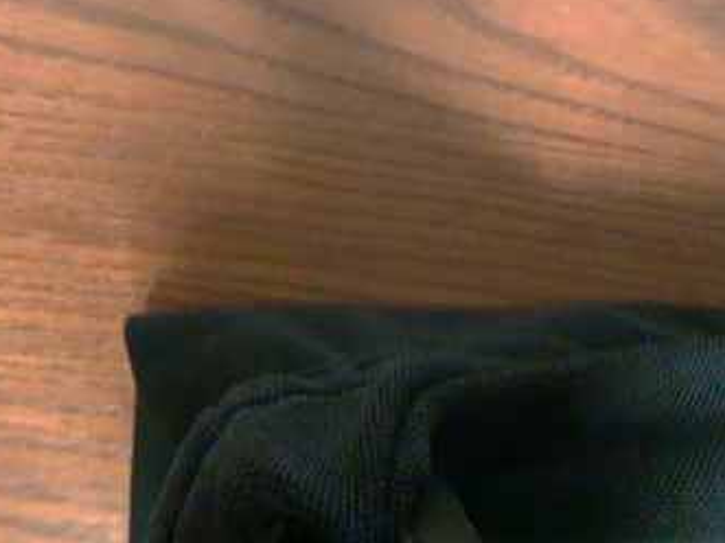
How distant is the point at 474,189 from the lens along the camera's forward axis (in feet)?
0.727

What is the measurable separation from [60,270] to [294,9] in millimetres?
108

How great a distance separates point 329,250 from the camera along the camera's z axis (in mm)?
210

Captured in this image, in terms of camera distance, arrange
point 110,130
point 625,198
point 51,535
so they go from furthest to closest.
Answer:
point 625,198 > point 110,130 > point 51,535

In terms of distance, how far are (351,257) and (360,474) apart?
0.131m

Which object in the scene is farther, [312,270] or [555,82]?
[555,82]

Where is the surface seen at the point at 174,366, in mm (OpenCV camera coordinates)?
(-50, 25, 190)

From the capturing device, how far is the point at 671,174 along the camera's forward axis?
0.769ft

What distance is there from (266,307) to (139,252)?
0.128 ft

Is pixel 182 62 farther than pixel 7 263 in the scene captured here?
Yes

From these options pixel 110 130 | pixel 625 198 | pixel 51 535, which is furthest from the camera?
pixel 625 198

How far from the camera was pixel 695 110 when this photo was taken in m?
0.242

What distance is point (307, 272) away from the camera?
0.208 meters

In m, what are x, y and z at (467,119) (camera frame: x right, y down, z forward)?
(0.034, -0.049, 0.227)

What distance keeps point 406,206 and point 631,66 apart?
98 mm

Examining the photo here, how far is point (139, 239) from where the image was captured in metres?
0.202

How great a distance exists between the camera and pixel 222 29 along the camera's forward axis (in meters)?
0.220

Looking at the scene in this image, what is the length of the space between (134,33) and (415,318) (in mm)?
122

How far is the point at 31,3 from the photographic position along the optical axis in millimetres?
212

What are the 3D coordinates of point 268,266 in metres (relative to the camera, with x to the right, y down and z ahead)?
(-0.027, -0.002, 0.206)

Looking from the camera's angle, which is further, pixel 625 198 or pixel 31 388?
pixel 625 198

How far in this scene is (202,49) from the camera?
0.218m

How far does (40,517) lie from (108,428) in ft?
0.087
